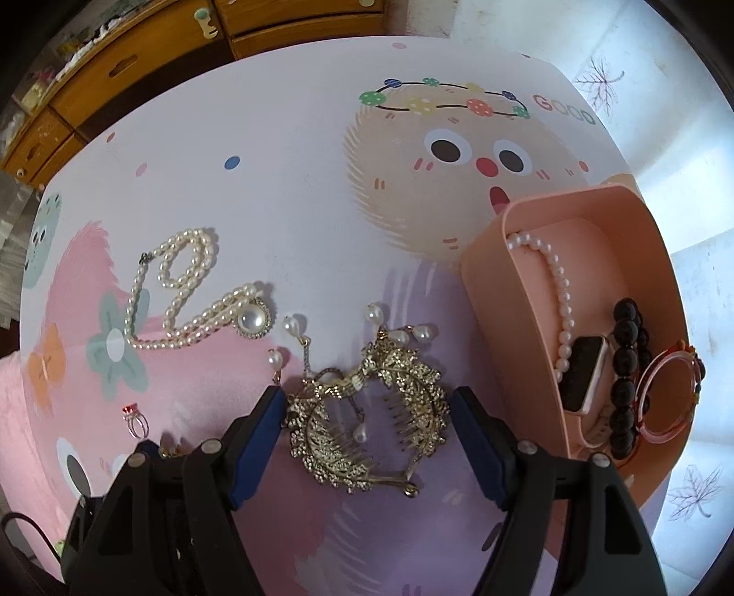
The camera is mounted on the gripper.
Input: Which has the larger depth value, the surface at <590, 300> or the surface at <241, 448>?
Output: the surface at <590, 300>
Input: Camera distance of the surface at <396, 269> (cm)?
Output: 13.0 centimetres
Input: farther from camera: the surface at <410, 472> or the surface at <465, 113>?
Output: the surface at <465, 113>
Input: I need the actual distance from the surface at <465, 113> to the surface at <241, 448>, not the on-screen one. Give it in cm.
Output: 22.0 centimetres
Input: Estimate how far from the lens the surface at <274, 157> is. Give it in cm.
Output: 13.8 centimetres
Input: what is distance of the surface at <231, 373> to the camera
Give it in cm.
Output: 12.3 centimetres
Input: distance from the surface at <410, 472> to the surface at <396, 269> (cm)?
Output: 9.8 centimetres
